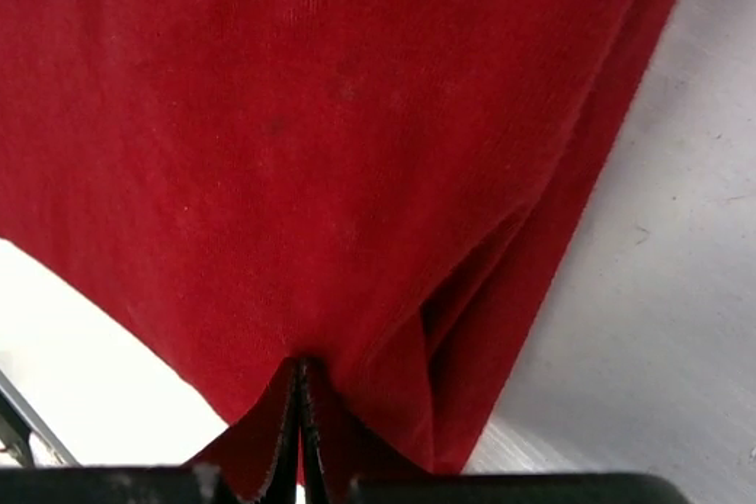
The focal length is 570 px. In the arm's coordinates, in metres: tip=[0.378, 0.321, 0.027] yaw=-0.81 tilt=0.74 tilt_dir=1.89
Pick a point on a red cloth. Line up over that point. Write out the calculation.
Red cloth: at (281, 141)
Where the gripper would land: (301, 353)
Offset right in the picture ≈ -0.005 m
Offset up in the picture ≈ 0.056 m
Picture right, in the arm's axes = (cos(yaw), sin(yaw)) = (cos(-0.81), sin(-0.81)) = (0.689, -0.724)
Picture up, in the arm's axes = (-sin(yaw), cos(yaw)) = (0.724, 0.689)
Move = offset right × picture right + offset up × picture up = -0.005 × (0.689, -0.724) + 0.056 × (0.724, 0.689) = (0.037, 0.042) m
New position = tip + move = (0.378, 0.321) + (0.037, 0.042) = (0.415, 0.363) m
Distance to move = √(0.037² + 0.042²) = 0.056 m
Lined up before moving (within 0.02 m)? 0.056 ≥ 0.02, so no
